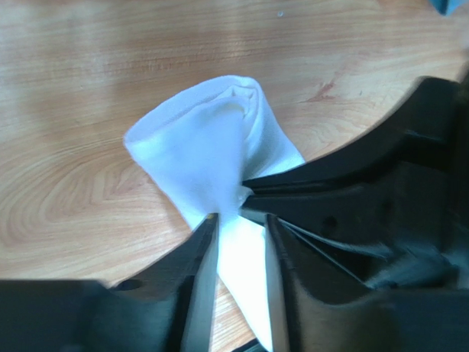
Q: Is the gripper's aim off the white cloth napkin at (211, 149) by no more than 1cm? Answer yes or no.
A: No
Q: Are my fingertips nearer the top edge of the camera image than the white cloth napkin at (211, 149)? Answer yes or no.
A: No
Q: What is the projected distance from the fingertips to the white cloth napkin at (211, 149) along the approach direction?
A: 24mm
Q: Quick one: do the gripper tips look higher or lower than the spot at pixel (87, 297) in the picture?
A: Higher
